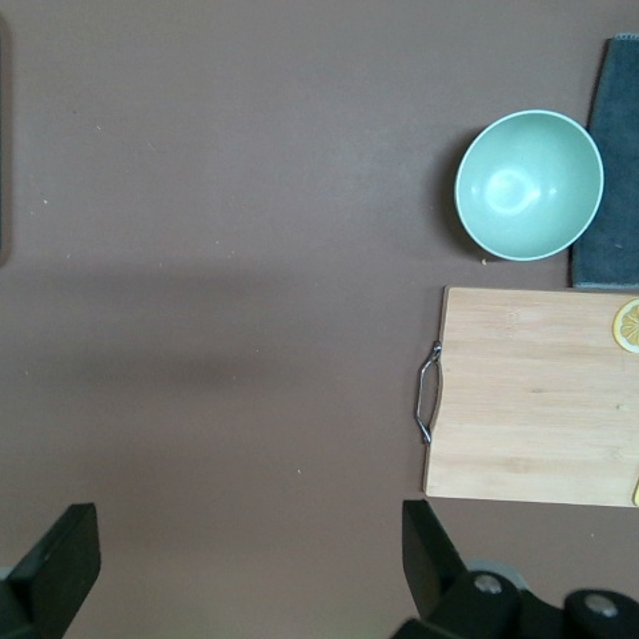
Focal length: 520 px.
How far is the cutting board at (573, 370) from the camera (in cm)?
58.7
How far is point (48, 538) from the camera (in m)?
0.13
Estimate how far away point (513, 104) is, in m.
0.50
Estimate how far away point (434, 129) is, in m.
0.51
